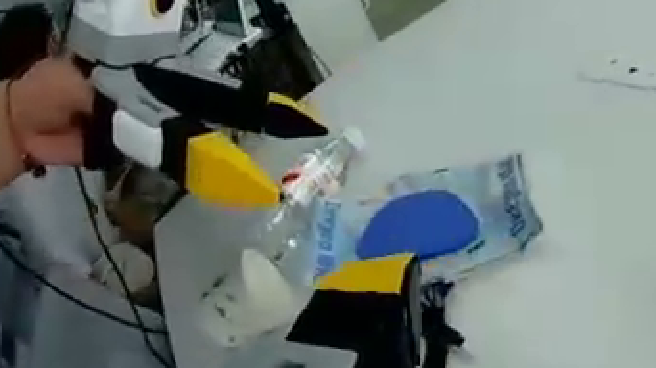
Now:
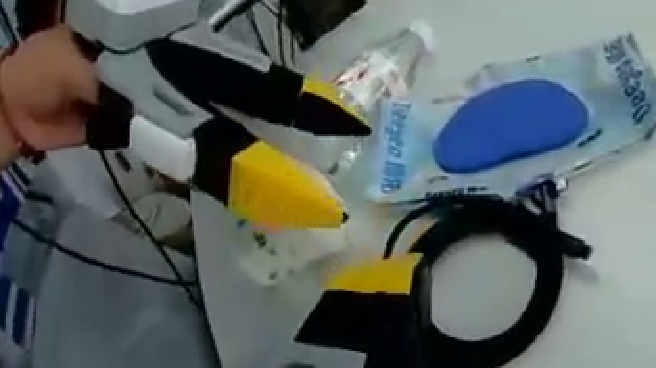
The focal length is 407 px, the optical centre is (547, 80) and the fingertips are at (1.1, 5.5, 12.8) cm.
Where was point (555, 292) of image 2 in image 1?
out of view
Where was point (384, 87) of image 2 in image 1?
[318, 187]
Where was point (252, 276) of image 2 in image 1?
[214, 338]
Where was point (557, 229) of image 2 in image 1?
[442, 321]
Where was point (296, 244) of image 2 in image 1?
[249, 316]
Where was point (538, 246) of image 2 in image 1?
[429, 332]
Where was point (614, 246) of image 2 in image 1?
[487, 339]
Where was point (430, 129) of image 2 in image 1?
[355, 228]
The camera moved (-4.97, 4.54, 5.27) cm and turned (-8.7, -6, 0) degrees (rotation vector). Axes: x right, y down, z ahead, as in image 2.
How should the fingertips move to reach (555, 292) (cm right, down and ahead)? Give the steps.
Match in image 1: out of view, so can't triangulate
Depth: about 18.1 cm
Right of the camera: about 0.4 cm
Down from the camera: about 10.5 cm
From the fingertips = (right, down, depth) - fingertips = (0.4, 10.5, 18.1) - (1.1, 5.5, 12.8) = (-0.7, 5.0, 5.3) cm
Would the fingertips close on that exact spot? no
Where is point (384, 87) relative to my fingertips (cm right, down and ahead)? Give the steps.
Match in image 1: (318, 187)
Lens distortion: too large to triangulate
Depth: about 32.9 cm
Right of the camera: about -14.0 cm
Down from the camera: about 0.6 cm
From the fingertips = (right, down, depth) - fingertips = (-14.0, 0.6, 32.9) - (1.1, 5.5, 12.8) = (-15.1, -4.9, 20.1) cm
Would the fingertips close on that exact spot? no
